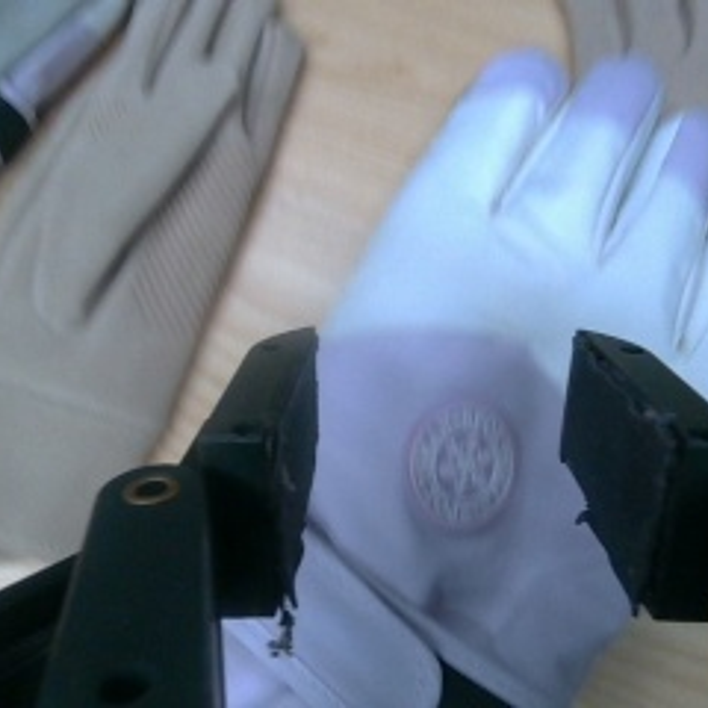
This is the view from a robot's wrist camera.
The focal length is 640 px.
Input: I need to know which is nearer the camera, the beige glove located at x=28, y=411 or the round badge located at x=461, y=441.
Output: The round badge is nearer the lens.
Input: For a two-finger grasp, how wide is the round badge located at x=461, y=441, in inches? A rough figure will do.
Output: 1 inch wide.
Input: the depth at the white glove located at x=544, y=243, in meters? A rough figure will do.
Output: Roughly 0.16 meters.
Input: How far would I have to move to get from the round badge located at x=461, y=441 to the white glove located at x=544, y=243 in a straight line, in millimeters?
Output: It's about 54 millimeters.
